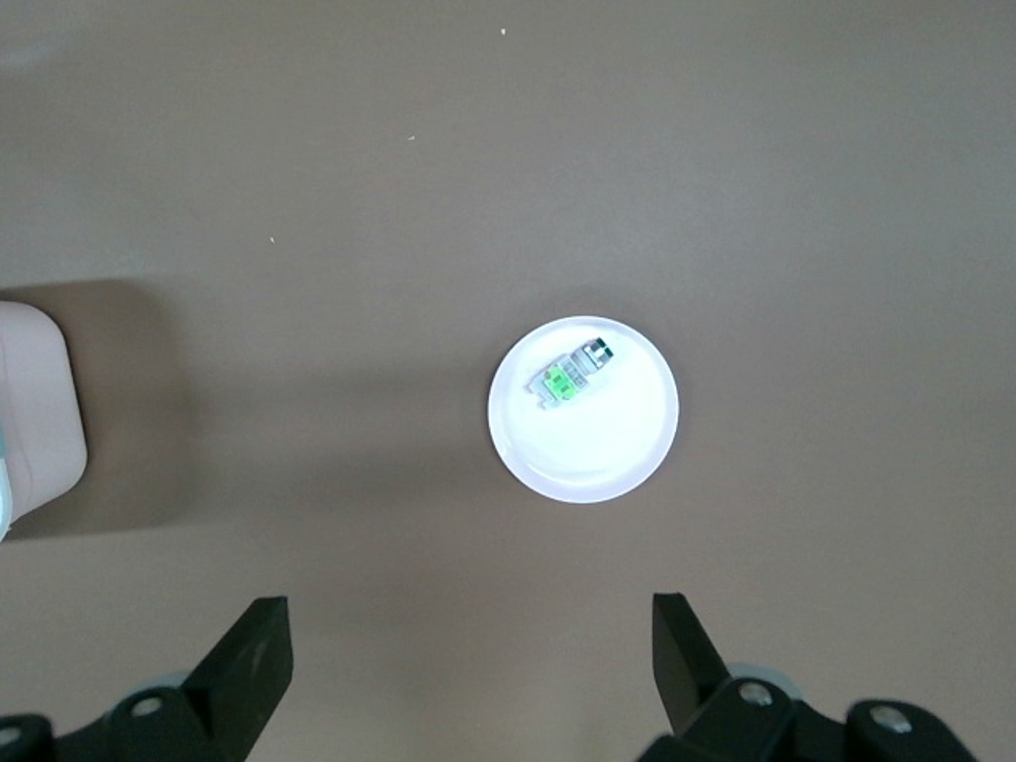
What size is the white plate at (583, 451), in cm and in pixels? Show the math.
True size: about 18.2 cm
Opposite edges: (499, 451), (667, 368)
Size in pixels = sqrt((667 - 499)^2 + (451 - 368)^2) = 187 px
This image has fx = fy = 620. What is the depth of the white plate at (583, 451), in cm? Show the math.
Distance from the camera = focal length * true size / size in pixels = 620 * 18.2 / 187 = 60.3 cm
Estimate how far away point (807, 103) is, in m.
0.570
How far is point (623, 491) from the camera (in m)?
0.606
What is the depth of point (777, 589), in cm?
63.6
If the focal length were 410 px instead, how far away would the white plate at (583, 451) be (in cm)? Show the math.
Distance from the camera = focal length * true size / size in pixels = 410 * 18.2 / 187 = 39.9 cm
